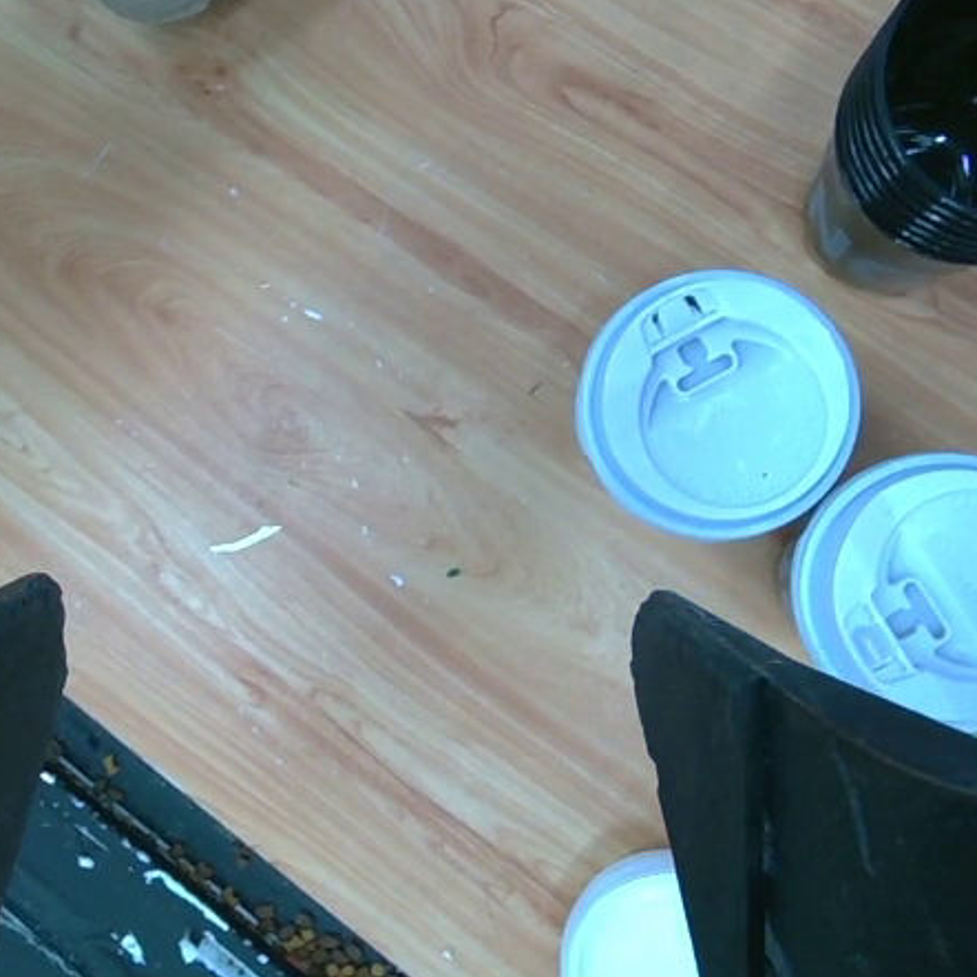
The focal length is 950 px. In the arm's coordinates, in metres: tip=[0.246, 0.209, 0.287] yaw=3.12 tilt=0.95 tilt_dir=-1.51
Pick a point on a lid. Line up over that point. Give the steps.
Lid: at (721, 390)
Going straight down, the gripper lands at: (459, 569)
Offset right in the image ~ 0.094 m
Offset up in the image ~ 0.059 m
Image right, in the arm's axes = (cos(yaw), sin(yaw)) = (cos(3.12), sin(3.12)) = (-1.000, 0.022)
Image up, in the arm's axes = (-sin(yaw), cos(yaw)) = (-0.022, -1.000)
Move = offset right * image right + offset up * image up = 0.094 * (-1.000, 0.022) + 0.059 * (-0.022, -1.000) = (-0.095, -0.057) m
Goal = tip + move = (0.246, 0.209) + (-0.095, -0.057) = (0.151, 0.152) m
Distance to move = sqrt((-0.095)**2 + (-0.057)**2) = 0.111 m
Already lined up (within 0.02 m)? 0.111 >= 0.02, so no
